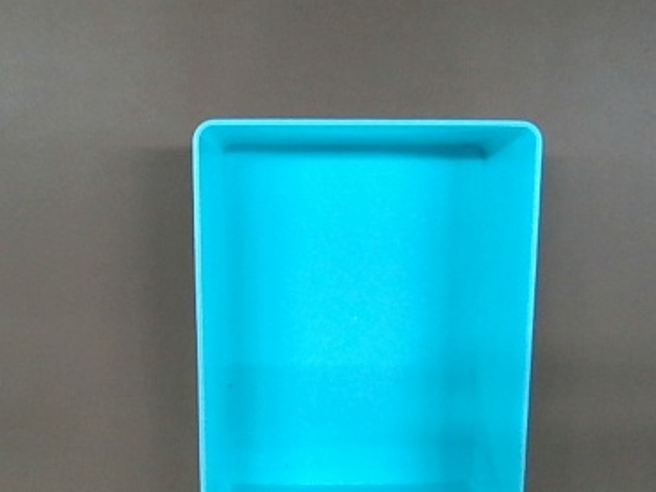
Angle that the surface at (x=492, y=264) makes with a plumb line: 10 deg
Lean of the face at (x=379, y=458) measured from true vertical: 89 deg
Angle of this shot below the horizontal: 84 deg
